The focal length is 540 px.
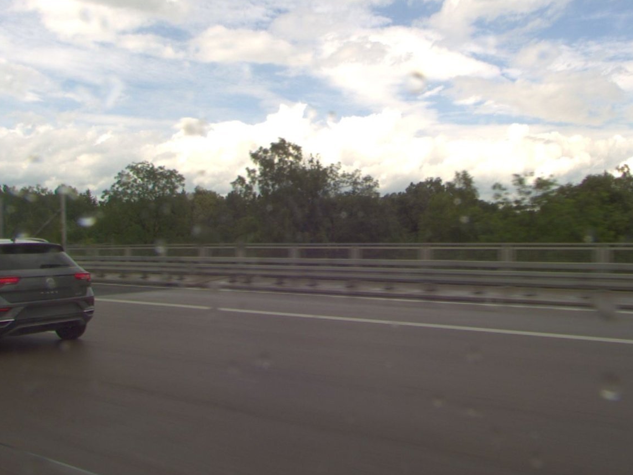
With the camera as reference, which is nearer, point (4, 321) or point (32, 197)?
point (4, 321)

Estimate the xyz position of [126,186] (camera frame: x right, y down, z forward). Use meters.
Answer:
(-25.61, -6.66, 73.93)

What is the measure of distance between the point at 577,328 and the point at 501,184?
112 feet

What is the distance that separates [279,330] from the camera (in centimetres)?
923

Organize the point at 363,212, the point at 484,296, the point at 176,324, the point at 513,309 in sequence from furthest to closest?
1. the point at 363,212
2. the point at 484,296
3. the point at 513,309
4. the point at 176,324

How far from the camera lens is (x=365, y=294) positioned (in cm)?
1562

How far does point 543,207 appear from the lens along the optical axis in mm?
38282

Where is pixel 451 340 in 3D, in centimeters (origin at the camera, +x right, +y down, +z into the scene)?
(207, 151, 828)

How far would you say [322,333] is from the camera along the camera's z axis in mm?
9042

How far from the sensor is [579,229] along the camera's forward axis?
117 feet

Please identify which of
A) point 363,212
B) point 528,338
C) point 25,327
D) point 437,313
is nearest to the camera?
point 25,327

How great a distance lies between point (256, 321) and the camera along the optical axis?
10.3 m

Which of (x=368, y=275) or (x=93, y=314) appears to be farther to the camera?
(x=368, y=275)

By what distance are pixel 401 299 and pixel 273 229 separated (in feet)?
151

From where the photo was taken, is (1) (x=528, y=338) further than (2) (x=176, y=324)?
No

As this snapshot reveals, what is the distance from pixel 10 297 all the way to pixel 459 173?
53.9 metres

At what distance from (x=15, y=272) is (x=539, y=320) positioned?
8930 millimetres

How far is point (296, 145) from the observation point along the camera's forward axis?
203 feet

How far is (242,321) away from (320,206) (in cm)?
5056

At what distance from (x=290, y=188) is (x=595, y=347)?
5055 cm

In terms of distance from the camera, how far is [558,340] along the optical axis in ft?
27.5

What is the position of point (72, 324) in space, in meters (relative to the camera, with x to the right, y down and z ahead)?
(-2.94, 1.00, 6.61)

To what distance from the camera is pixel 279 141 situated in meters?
58.9
